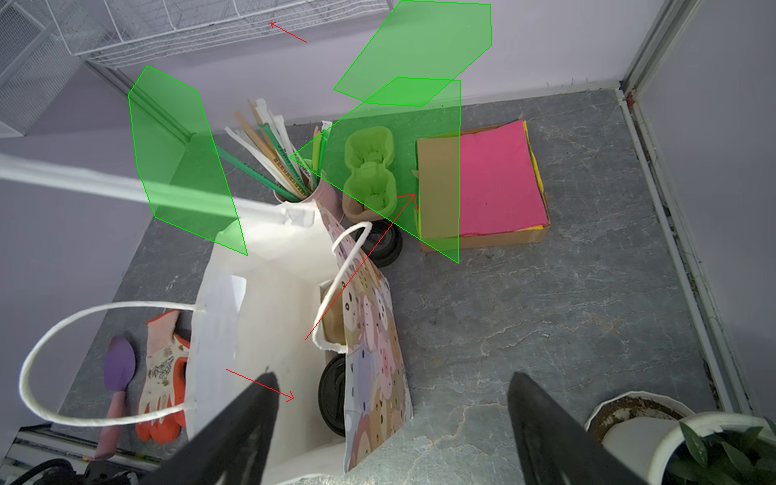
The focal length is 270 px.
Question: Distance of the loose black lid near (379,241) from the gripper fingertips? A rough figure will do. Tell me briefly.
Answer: Around 410 millimetres to the loose black lid near (379,241).

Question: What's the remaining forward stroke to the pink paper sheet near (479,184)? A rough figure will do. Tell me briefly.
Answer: 411 millimetres.

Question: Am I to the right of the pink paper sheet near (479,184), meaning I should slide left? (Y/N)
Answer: N

